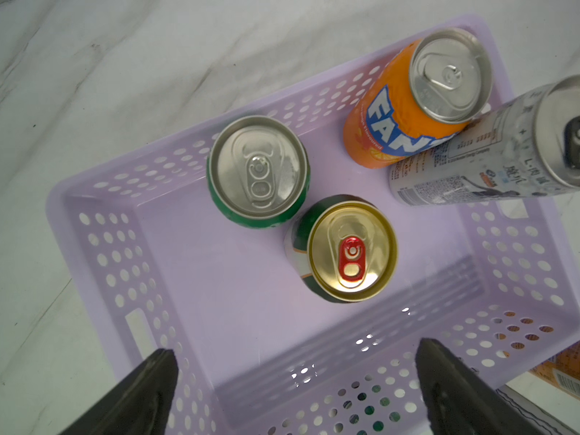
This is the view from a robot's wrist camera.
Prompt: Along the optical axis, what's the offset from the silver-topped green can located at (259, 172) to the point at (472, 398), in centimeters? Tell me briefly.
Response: Looks like -6.3 centimeters.

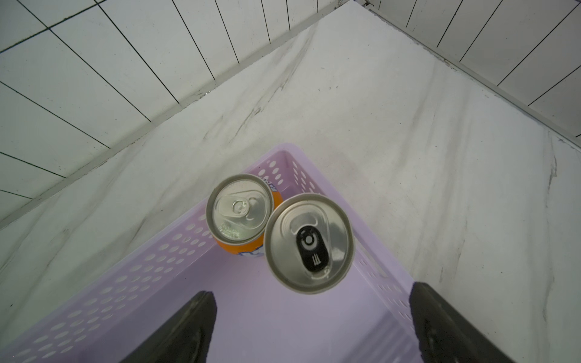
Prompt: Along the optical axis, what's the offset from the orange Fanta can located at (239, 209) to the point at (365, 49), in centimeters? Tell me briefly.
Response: Looks like 19.5 centimeters.

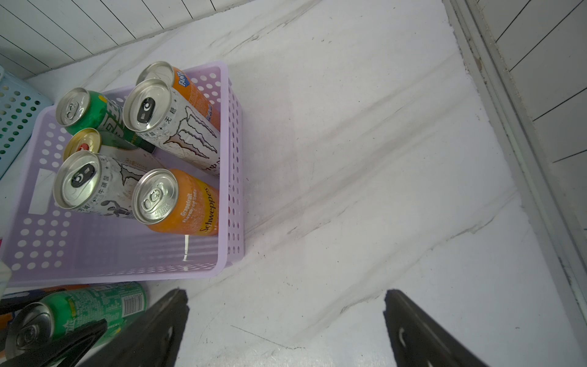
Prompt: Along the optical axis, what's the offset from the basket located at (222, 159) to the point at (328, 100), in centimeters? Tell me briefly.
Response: Looks like 8.2 centimeters.

